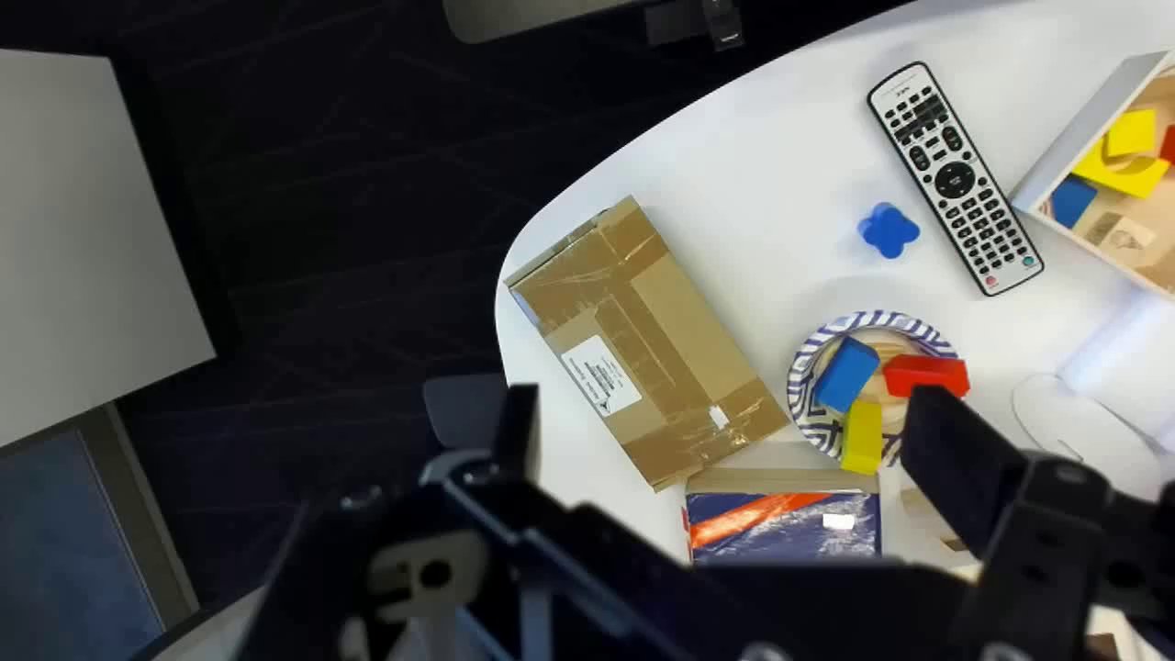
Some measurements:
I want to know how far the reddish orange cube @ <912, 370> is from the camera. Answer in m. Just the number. 0.587
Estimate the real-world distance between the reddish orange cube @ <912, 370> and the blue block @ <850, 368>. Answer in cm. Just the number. 5.0
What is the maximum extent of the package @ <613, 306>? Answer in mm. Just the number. 257
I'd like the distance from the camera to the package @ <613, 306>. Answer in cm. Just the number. 62.1
